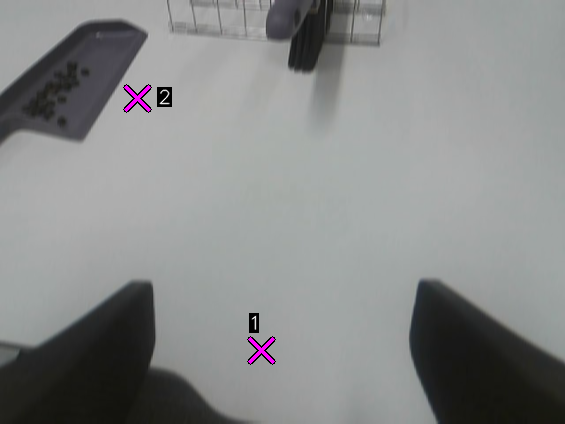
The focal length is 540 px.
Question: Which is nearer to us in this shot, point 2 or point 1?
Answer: That would be point 1.

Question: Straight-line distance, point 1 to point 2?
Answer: About 0.263m, straight-line.

